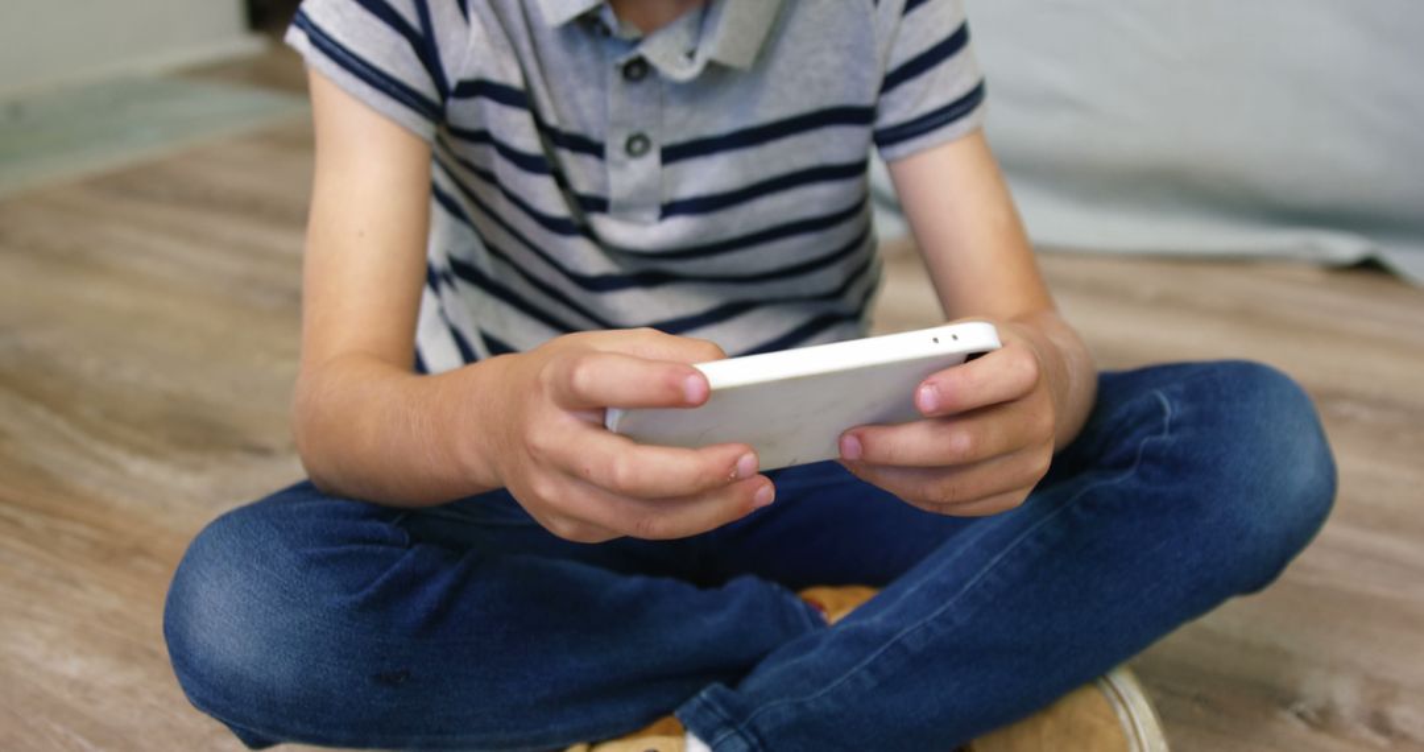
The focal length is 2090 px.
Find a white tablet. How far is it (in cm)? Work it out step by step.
Location: (807, 393)
Opposite edges: (608, 428), (998, 344)
Apparent size = √((998 - 608)² + (428 - 344)²) = 399 px
Real size ≈ 16.0 cm
Depth = focal length · real size / apparent size = 2090 · 16.0 / 399 = 83.8 cm
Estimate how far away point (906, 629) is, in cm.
104.5
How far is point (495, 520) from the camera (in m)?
1.124
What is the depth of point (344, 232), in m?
1.043
